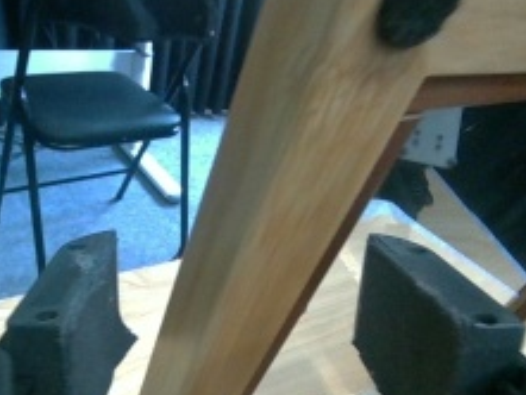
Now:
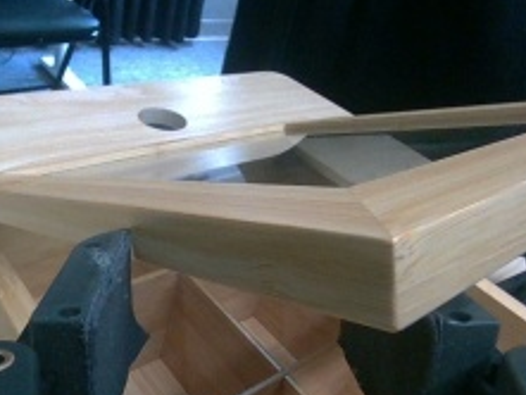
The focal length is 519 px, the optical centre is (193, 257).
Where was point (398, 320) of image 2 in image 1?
moved
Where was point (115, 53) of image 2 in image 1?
[186, 126]
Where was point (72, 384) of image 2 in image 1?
on the gripper
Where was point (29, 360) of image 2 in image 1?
on the gripper
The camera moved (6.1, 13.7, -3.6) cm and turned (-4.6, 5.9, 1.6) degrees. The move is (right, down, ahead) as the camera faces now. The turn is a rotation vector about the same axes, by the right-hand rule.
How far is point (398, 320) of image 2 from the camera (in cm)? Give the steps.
Match in image 1: it moved, so can't triangulate
Depth ≈ 7.5 cm
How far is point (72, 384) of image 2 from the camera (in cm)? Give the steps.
Match in image 1: it moves with the camera, so can't triangulate
Depth ≈ 7.5 cm
